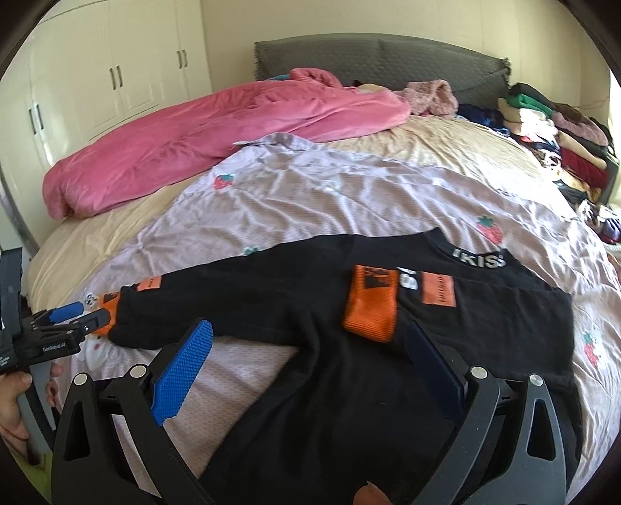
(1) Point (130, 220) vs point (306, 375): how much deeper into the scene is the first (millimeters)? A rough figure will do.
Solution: ~287mm
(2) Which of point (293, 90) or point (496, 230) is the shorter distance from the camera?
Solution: point (496, 230)
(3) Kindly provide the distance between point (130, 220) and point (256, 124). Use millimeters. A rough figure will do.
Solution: ~477mm
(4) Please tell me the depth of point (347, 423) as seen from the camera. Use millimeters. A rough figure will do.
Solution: ~159mm
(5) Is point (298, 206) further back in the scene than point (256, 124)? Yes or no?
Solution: no
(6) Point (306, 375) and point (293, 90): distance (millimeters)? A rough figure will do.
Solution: ~974mm
